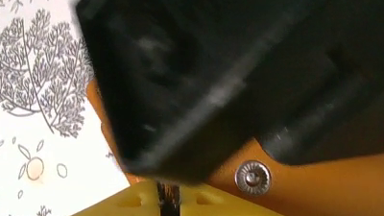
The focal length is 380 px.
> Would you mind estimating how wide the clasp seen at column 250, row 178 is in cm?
I'd put it at 1.0 cm.
